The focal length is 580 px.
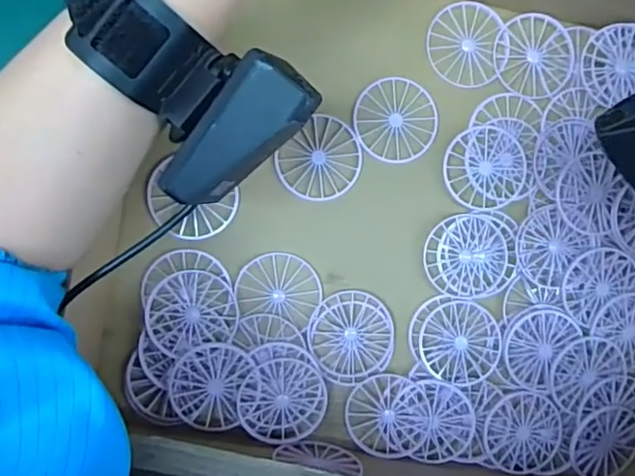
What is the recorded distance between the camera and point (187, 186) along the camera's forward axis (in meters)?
0.24

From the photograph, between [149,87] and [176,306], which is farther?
[176,306]

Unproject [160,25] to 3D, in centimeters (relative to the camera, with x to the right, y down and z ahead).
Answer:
(-5.5, -7.5, 20.7)

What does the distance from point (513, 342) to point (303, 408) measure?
13.3 cm

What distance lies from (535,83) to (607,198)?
0.08 metres

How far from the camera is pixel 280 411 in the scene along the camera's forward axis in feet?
1.11

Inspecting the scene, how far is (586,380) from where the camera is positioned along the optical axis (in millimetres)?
344

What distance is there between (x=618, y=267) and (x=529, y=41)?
0.15 metres

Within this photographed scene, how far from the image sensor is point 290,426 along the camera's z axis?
33.8cm

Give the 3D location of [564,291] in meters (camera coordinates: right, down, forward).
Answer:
(0.152, 0.033, 0.346)

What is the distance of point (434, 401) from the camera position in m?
0.34

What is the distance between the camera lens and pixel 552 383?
34.4 centimetres

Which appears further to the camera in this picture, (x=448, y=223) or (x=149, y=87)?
(x=448, y=223)

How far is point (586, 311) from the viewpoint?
1.132ft

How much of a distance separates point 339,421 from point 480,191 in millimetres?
164

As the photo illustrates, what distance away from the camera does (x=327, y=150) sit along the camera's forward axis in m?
0.34

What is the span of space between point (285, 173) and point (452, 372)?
0.16m

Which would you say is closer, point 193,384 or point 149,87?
point 149,87

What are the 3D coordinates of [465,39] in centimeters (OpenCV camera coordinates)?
(9.0, -12.1, 34.6)

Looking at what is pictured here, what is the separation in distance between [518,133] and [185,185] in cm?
20.9

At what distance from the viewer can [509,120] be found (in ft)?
1.12
